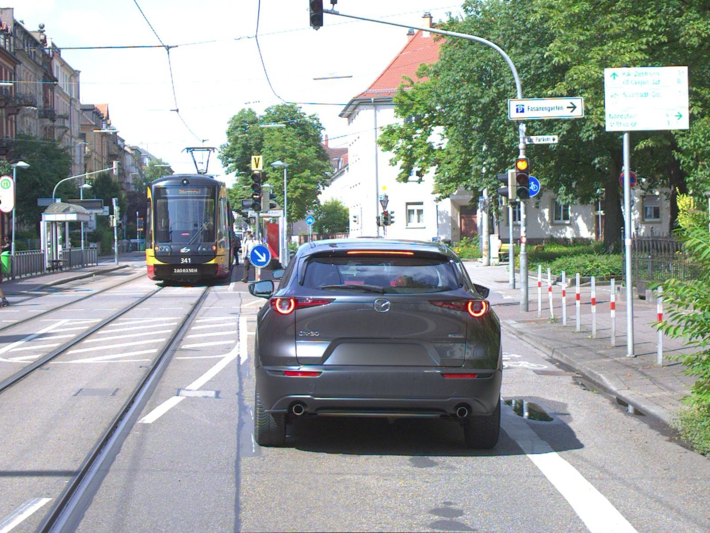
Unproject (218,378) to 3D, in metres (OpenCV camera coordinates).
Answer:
(-1.50, 1.21, 16.60)

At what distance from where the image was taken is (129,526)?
7.95m

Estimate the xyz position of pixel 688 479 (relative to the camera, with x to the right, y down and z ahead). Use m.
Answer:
(2.22, 1.41, 10.13)

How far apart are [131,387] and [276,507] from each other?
6.83m

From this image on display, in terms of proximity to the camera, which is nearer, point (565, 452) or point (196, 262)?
point (565, 452)

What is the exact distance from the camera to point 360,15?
30.2 m

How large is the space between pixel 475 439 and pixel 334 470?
109 centimetres

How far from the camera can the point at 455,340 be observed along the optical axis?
10496 millimetres

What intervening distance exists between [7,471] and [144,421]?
259cm

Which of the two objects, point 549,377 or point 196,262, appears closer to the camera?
point 549,377

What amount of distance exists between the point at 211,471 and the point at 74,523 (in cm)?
193

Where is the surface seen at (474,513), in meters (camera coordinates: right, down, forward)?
(0.67, 1.38, 8.58)

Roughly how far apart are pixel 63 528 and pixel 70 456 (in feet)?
7.89

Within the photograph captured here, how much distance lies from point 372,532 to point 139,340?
1434 cm

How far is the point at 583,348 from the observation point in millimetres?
20423

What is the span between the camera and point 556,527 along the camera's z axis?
823cm

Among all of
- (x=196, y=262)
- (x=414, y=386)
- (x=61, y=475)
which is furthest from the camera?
(x=196, y=262)

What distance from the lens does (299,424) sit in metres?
11.1

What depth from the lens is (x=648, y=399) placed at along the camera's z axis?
15.3 m

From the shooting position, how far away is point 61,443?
36.6ft

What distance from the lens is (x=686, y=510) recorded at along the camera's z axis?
29.4ft

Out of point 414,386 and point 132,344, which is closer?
point 414,386

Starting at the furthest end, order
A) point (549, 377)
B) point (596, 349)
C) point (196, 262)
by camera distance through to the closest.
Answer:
point (196, 262)
point (596, 349)
point (549, 377)
